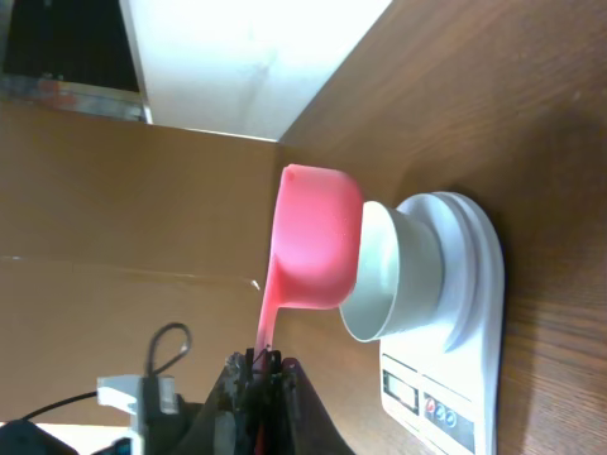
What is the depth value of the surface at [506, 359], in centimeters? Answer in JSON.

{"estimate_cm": 31.3}

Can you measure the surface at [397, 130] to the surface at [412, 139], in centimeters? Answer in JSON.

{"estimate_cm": 4.1}

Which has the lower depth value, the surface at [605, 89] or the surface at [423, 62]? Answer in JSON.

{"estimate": "surface at [605, 89]"}

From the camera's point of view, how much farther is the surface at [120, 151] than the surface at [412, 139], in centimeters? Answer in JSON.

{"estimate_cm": 61.2}

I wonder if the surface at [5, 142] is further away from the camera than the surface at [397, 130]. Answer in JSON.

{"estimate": true}

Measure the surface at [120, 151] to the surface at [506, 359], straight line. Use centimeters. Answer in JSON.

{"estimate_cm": 106.0}

